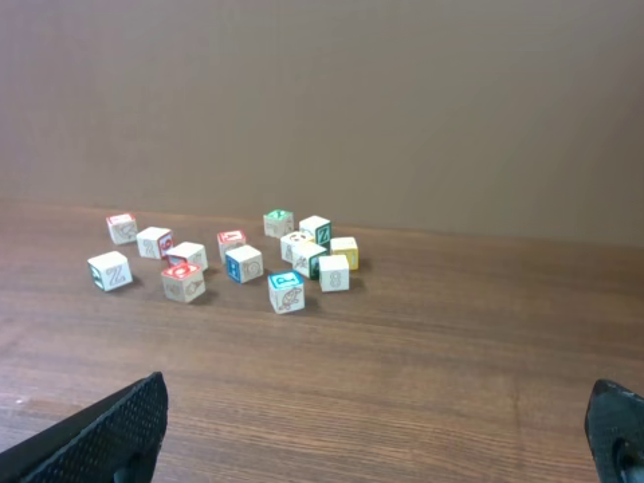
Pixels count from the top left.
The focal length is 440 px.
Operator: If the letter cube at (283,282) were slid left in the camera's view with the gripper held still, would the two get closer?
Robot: no
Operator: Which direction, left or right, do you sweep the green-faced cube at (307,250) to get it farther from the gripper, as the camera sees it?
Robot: left
